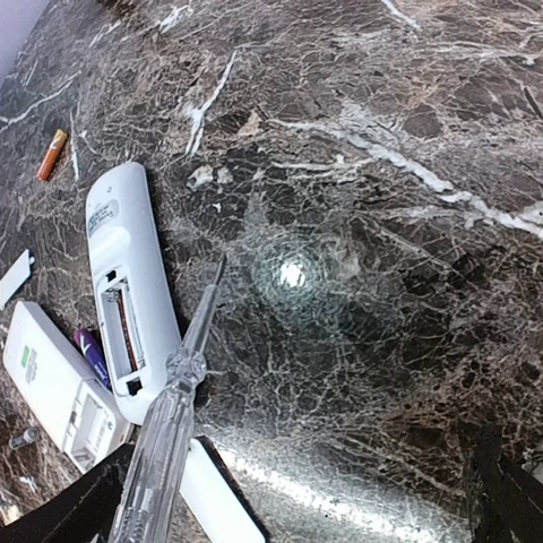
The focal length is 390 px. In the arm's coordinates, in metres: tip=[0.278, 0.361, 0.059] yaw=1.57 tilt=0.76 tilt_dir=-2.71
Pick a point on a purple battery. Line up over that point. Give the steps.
Purple battery: pixel (84, 339)
Going straight down, the gripper lands at: (351, 435)
Error right in the picture ~ -0.150 m
Error up in the picture ~ 0.037 m
Picture right, in the arm's axes = (cos(yaw), sin(yaw)) = (cos(1.57), sin(1.57)) = (0.001, 1.000)
Picture up, in the arm's axes = (-sin(yaw), cos(yaw)) = (-1.000, 0.001)
Move = error right * picture right + error up * picture up = -0.150 * (0.001, 1.000) + 0.037 * (-1.000, 0.001) = (-0.037, -0.150) m
Goal = tip + move = (0.278, 0.361) + (-0.037, -0.150) = (0.241, 0.211) m
Length of the move = sqrt((-0.037)**2 + (-0.150)**2) = 0.154 m
Lined up before the move (within 0.02 m)? 0.154 >= 0.02, so no
